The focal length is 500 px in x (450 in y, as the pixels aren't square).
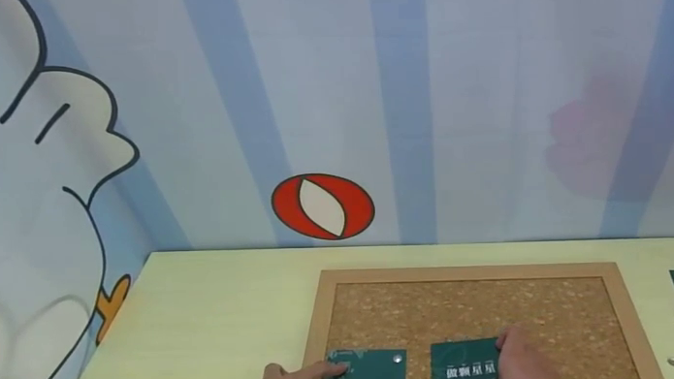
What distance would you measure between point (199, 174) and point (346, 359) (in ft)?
1.05

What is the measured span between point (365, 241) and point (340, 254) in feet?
0.14

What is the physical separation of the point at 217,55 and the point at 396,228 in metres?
0.34

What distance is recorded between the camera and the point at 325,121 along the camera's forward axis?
1.977 ft

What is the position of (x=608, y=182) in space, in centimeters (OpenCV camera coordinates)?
(35.2, -1.0, 61.2)

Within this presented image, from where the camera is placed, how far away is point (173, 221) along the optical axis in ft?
2.49

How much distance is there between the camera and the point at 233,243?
78.7 centimetres

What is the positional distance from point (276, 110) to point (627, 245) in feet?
1.71

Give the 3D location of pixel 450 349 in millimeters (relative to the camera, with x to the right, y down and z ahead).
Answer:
(131, 205, 570)

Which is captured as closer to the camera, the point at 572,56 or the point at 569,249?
the point at 572,56

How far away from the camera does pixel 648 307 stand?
0.58 m

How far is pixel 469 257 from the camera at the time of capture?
68.0 cm

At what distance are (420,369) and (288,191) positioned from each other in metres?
0.30

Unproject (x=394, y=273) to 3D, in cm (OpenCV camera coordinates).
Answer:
(7.9, 12.6, 67.9)

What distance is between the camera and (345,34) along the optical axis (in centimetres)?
51.7

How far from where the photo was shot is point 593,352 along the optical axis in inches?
21.21

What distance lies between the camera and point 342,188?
67.8 cm

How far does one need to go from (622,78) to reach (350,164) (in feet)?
1.10

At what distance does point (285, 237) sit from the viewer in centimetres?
77.1
